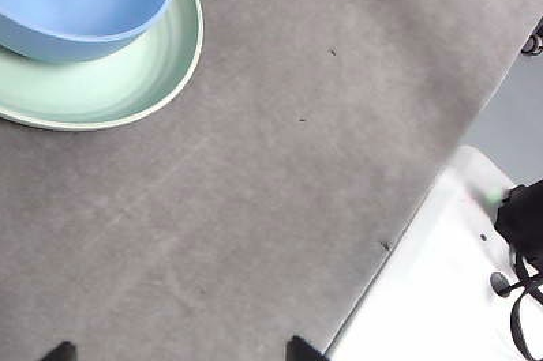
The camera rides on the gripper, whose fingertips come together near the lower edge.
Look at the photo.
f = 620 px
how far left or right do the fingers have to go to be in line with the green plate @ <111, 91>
46 millimetres left
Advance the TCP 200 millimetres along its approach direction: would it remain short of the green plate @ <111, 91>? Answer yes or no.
yes
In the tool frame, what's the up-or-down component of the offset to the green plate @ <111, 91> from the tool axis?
5 millimetres up
